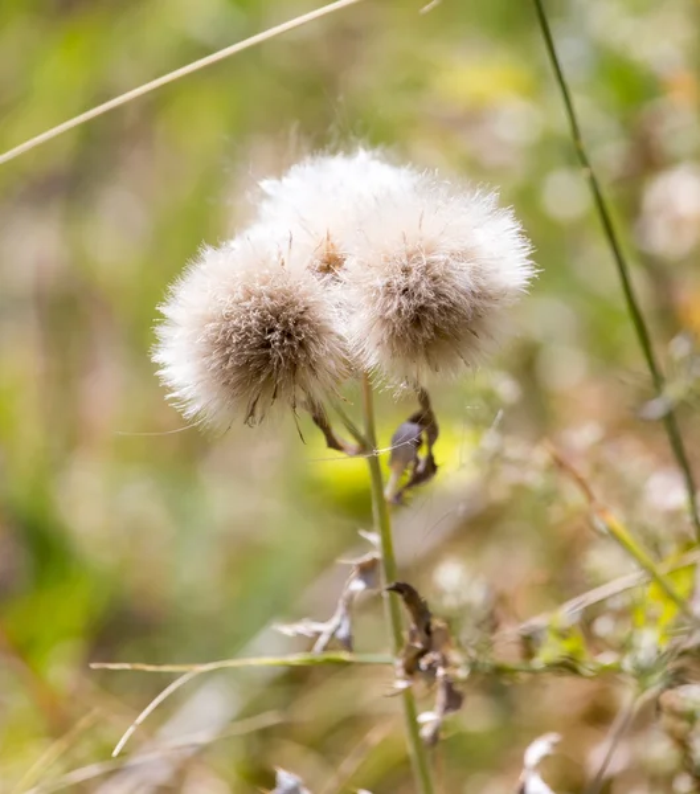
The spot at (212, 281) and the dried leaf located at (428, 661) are 5.5 centimeters apart.
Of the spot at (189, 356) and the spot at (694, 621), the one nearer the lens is the spot at (189, 356).
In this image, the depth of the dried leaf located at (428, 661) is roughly 19.5 centimeters.
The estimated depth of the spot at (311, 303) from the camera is 18.2 centimeters.
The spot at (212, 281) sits 18.2 centimeters from the camera.
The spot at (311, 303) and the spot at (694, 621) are 7.7 centimeters apart.
